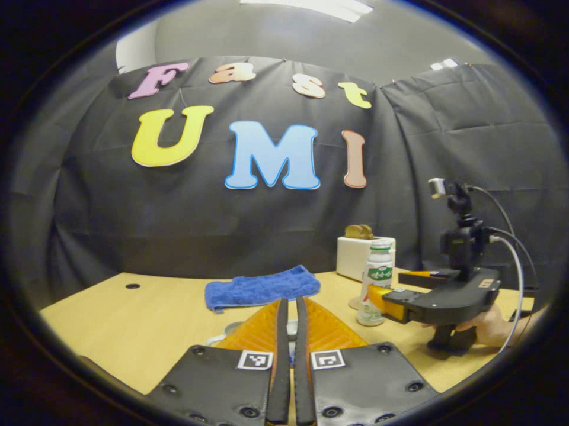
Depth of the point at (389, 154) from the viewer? approximately 0.877 m
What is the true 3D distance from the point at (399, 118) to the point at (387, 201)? approximately 0.668 m
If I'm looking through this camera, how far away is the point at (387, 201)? approximately 0.851 m
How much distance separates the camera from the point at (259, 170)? approximately 0.704 m
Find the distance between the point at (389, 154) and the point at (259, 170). approximately 0.727 m
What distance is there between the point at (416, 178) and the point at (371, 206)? approximately 0.335 m
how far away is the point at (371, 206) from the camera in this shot approximately 0.843 m
